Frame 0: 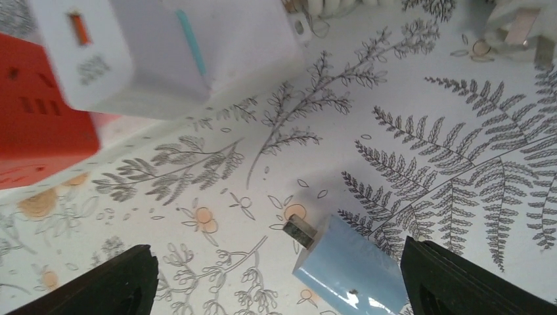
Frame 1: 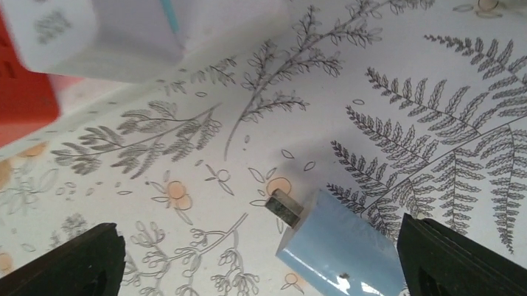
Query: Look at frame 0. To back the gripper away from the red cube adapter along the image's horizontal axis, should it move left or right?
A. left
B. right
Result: B
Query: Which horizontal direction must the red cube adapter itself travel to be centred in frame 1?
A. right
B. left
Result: A
